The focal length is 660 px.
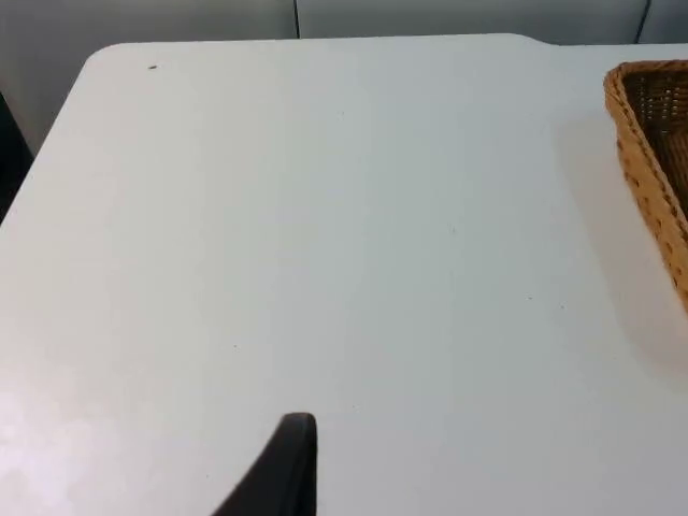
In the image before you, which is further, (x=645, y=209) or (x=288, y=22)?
(x=288, y=22)

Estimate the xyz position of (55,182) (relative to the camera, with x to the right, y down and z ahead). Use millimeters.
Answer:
(-262, -78, 595)

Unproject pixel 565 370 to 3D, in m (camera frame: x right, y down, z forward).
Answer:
(0.148, 0.068, 0.450)

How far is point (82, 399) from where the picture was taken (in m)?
0.440

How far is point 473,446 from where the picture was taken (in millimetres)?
414

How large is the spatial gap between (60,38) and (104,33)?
0.189 feet

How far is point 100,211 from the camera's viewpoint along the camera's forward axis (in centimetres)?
56.7

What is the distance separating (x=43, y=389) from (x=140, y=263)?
122 millimetres

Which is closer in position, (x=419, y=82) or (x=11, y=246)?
(x=11, y=246)

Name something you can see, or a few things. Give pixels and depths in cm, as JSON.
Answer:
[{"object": "basket", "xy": [645, 161], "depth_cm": 50.5}]

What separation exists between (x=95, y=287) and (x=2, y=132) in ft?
2.284

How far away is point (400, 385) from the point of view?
44.4 cm

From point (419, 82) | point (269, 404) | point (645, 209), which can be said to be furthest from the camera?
point (419, 82)

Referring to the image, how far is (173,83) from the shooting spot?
703 millimetres

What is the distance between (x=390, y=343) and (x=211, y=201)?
0.703 ft

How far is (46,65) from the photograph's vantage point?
0.850 meters

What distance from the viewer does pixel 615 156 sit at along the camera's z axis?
0.598 metres

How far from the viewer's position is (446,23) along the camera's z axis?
0.780m
